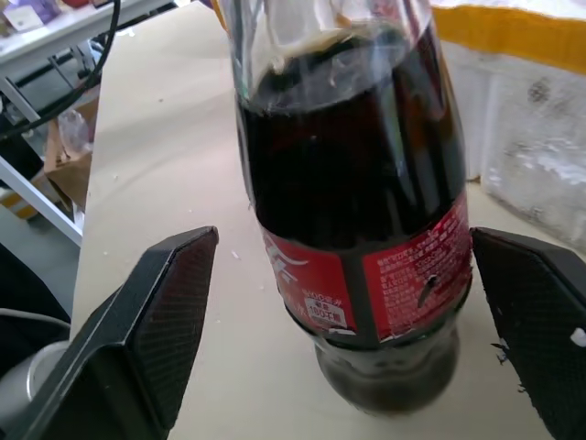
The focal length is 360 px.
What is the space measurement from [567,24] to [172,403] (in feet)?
0.504

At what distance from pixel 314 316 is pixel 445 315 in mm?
33

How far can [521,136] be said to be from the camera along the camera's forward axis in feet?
0.469

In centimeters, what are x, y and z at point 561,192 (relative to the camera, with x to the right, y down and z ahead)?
(11.0, -1.1, 14.3)

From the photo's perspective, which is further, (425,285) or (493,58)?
(493,58)

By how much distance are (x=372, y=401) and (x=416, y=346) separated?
0.050 metres

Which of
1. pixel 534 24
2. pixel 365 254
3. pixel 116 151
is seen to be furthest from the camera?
pixel 116 151

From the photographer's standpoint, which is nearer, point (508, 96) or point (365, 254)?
point (365, 254)

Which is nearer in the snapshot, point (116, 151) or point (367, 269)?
point (367, 269)

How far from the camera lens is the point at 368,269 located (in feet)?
0.252

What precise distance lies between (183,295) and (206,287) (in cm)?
1.4

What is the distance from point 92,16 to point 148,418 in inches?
42.97

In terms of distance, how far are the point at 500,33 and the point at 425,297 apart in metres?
0.108

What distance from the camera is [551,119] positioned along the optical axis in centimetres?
12.8

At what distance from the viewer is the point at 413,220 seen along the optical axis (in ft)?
0.244

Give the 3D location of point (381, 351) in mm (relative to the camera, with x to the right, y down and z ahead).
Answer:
(24, 34, 93)

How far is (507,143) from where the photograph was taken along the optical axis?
15.0 cm

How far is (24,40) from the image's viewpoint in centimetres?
90.6

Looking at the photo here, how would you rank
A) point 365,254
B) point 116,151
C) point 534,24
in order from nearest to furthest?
point 365,254 → point 534,24 → point 116,151

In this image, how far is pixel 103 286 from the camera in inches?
9.20

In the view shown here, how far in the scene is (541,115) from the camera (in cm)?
13.0

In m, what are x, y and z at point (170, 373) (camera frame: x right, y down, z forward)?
(-0.022, 0.030, 0.069)

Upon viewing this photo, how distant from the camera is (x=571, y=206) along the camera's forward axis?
0.144m
